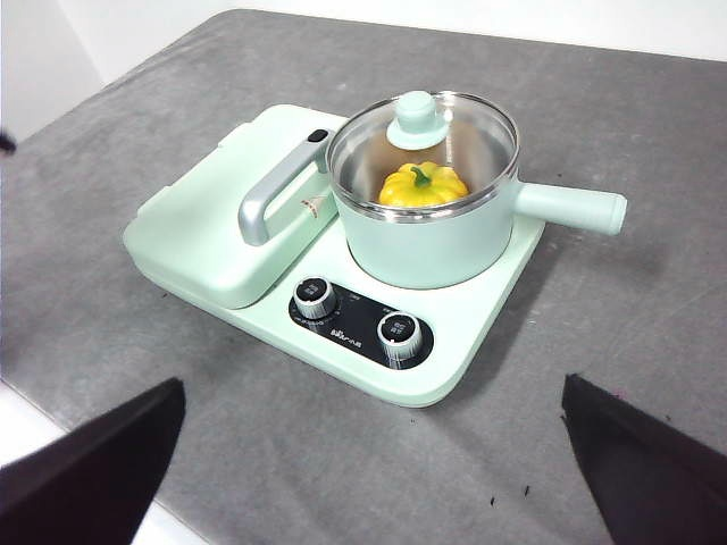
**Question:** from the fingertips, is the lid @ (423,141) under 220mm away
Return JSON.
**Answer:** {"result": false}

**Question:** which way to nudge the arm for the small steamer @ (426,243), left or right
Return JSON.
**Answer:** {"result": "right"}

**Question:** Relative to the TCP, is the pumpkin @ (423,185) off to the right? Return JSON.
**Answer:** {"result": true}

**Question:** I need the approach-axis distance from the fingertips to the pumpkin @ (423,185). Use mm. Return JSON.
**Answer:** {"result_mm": 336}

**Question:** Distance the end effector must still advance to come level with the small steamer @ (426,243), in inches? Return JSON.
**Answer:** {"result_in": 10.7}

